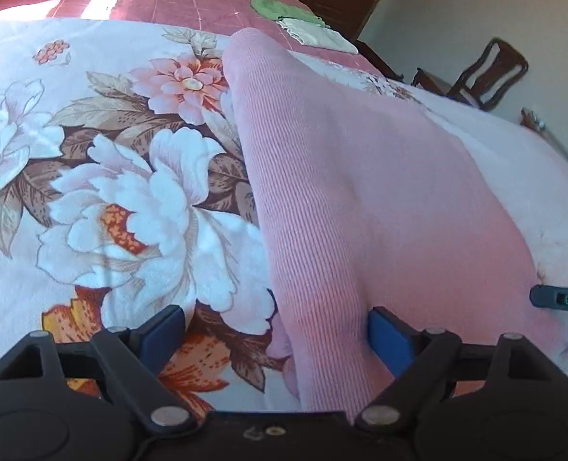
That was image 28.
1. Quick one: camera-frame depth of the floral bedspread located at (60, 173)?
about 156 mm
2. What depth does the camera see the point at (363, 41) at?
about 3095 mm
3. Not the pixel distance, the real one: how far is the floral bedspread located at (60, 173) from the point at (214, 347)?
about 116 mm
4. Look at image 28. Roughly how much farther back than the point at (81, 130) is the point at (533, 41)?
about 1500 mm
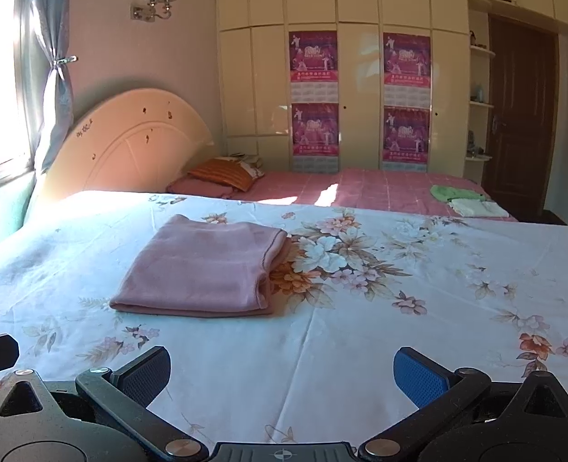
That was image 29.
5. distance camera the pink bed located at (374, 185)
about 1807 mm
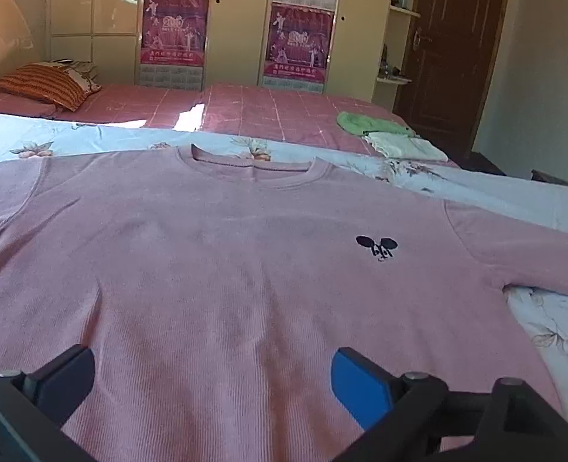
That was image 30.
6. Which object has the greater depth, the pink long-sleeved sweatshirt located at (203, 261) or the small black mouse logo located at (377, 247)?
the small black mouse logo
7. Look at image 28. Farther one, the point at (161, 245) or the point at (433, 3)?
the point at (433, 3)
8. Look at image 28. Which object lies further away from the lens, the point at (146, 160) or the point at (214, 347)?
the point at (146, 160)
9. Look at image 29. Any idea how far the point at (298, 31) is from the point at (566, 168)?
about 2778 mm
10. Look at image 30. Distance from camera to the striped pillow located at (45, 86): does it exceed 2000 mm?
no
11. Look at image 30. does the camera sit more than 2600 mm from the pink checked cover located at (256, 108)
no
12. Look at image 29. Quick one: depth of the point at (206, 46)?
about 2299 mm
